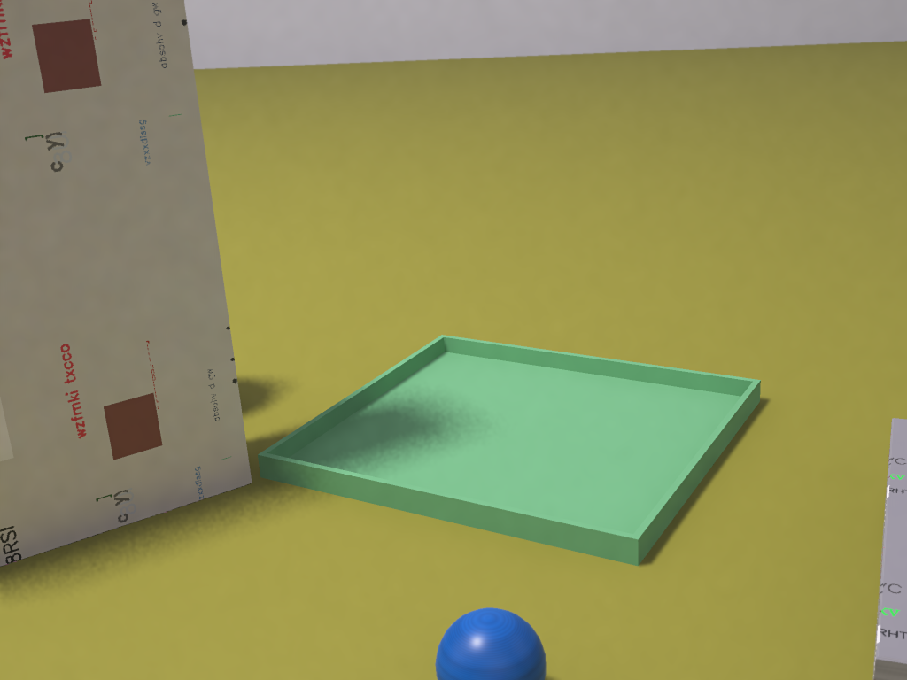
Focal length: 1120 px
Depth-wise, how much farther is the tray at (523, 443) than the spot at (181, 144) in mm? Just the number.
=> 88
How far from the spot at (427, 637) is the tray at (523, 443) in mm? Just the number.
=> 175
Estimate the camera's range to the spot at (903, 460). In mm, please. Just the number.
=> 480
